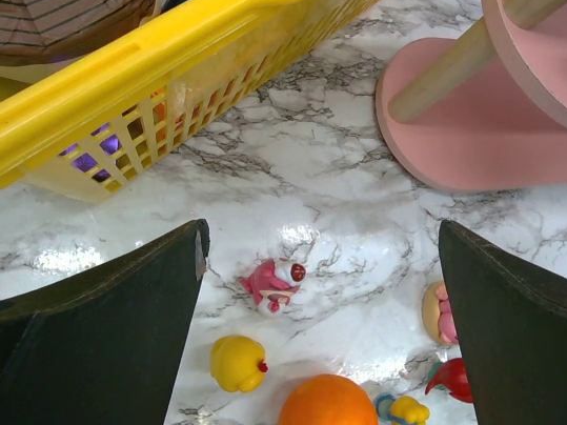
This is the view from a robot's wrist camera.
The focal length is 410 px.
Q: will need to grip the pink-and-white toy seen at <277, 278>, how wide is it
(Unit: millimetres) Leave out the unit.
A: 35
Q: Distance from camera: which is greater, the yellow basket seen at <166, 78> or the yellow duck seen at <237, 356>?
A: yellow duck
Q: Let me know the depth of the pink-and-white toy seen at <277, 278>. (Unit: millimetres) Leave out the unit.
A: 309
